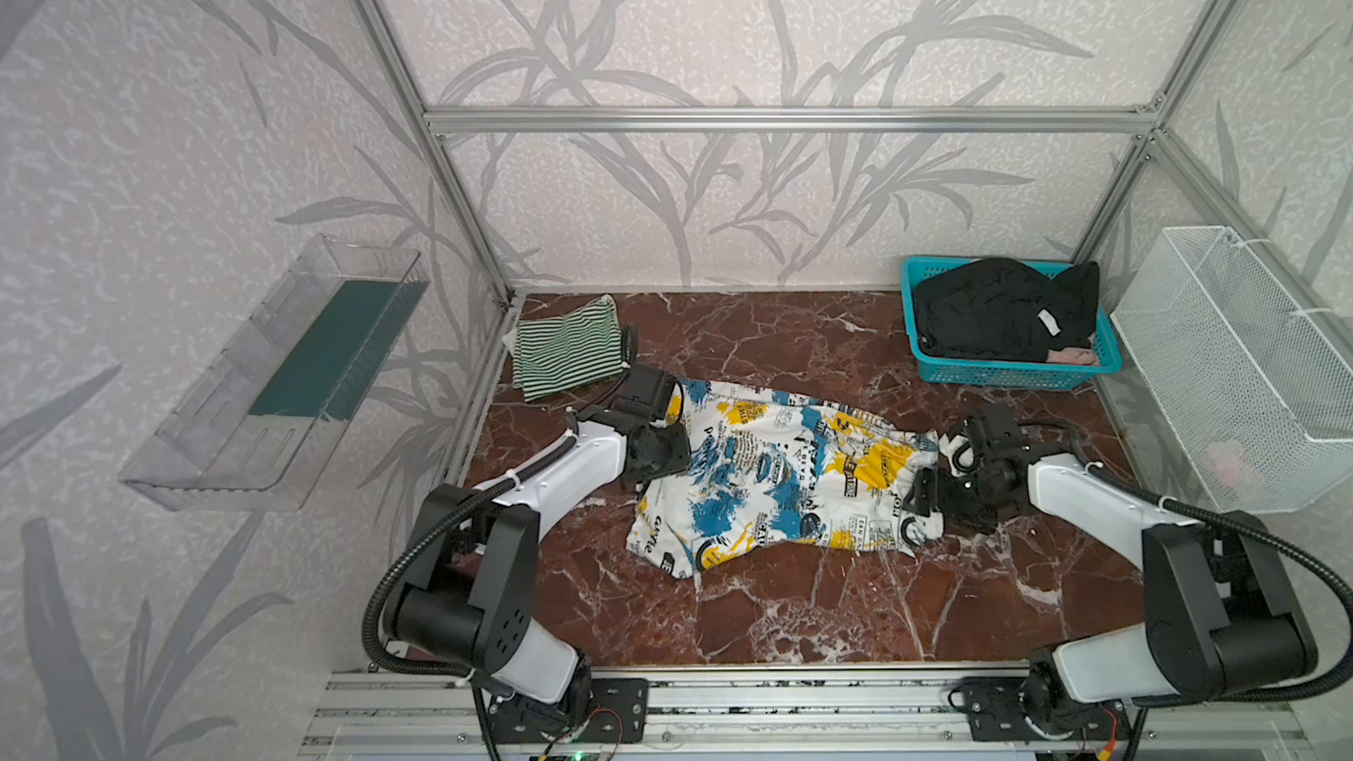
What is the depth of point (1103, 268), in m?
1.153
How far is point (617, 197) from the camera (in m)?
1.108
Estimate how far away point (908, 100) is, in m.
0.970
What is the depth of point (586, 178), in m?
1.074
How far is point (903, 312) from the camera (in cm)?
106.7
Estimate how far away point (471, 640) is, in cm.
44.1
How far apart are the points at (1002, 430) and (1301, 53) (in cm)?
60.7
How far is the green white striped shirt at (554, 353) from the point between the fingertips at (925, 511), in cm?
71.2
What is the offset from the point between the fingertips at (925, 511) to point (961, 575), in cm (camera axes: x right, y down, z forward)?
4.2, 8.1, -4.2
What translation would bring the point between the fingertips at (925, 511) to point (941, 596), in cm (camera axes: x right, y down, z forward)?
0.7, 10.6, -5.9
